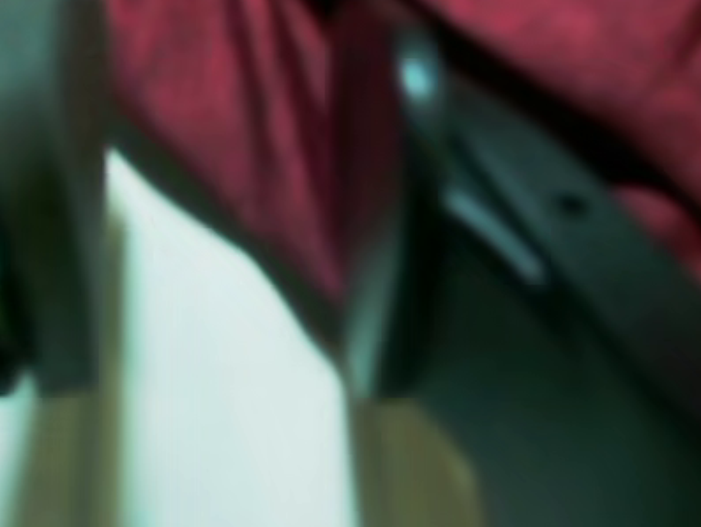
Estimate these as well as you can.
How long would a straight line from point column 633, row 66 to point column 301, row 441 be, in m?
Around 0.063m, point to point.

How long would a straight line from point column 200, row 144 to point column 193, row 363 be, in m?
Around 0.028m, point to point.

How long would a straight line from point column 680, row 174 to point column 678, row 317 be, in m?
Around 0.062m, point to point.

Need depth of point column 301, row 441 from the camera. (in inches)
Its depth is about 4.8in.

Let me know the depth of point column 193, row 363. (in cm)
Approximately 12.5cm.

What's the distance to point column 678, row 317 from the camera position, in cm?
Its depth is about 7.0cm.

